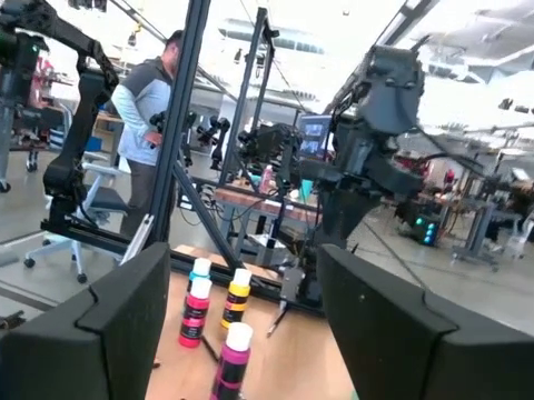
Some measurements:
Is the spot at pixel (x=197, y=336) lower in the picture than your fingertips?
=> Yes
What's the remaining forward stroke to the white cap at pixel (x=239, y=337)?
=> About 23.1 cm
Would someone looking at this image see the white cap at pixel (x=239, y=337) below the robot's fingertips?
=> Yes
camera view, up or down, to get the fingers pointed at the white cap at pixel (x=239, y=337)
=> Down
